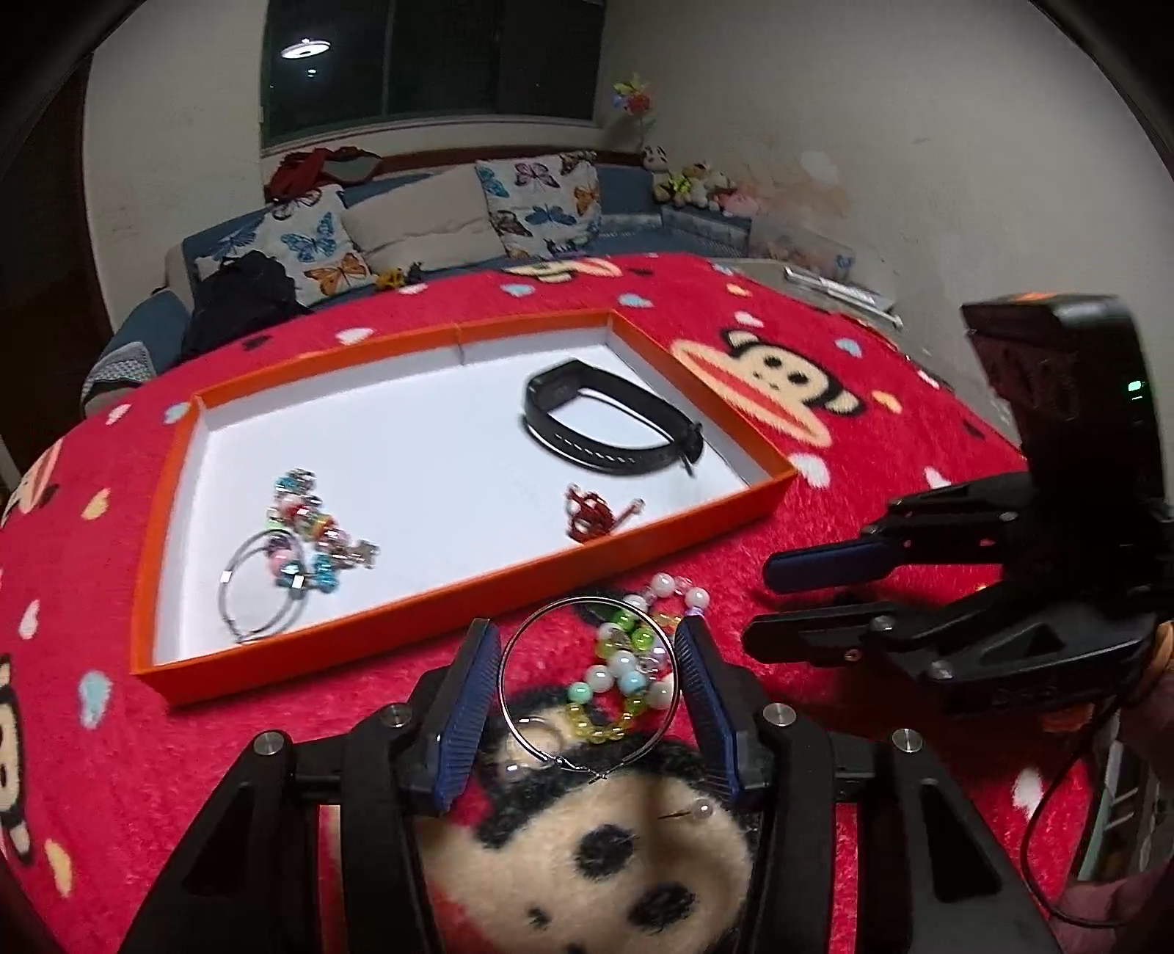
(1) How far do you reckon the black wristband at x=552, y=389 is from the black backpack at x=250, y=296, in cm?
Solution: 131
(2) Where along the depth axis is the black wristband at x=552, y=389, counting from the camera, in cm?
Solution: 25
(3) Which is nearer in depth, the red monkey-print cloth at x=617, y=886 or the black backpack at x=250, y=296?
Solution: red monkey-print cloth
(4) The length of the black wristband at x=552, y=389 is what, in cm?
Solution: 10
